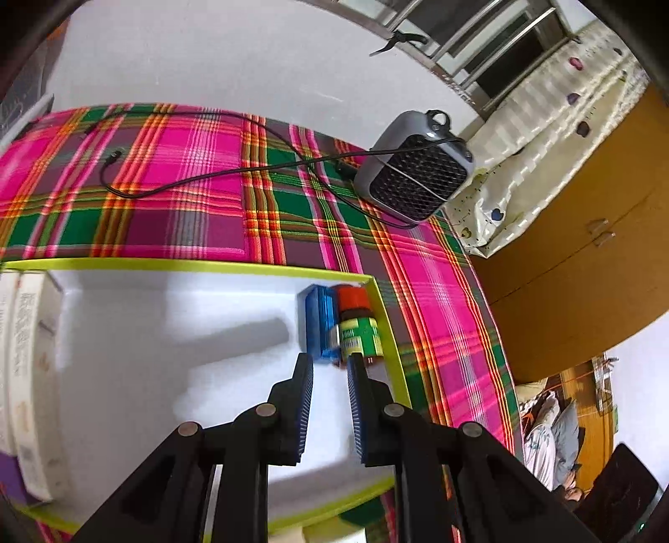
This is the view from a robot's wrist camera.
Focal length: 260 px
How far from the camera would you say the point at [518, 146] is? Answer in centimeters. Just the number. 49.2
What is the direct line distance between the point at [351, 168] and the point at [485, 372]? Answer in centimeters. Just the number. 33.0
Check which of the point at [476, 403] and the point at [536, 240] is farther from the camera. point at [536, 240]
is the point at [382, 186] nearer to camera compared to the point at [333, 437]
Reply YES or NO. NO
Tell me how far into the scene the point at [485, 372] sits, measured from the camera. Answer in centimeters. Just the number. 28.8
